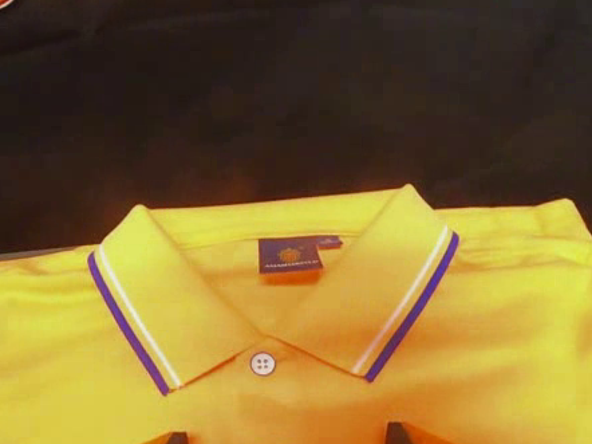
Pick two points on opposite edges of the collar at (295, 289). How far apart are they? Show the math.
True size ≈ 16.5 cm
Edge pixels: (106, 304), (439, 279)
Apparent size = √((439 − 106)² + (304 − 279)²) = 334 px
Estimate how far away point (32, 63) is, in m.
0.480
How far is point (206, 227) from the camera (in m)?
0.270
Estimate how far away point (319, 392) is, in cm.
17.8
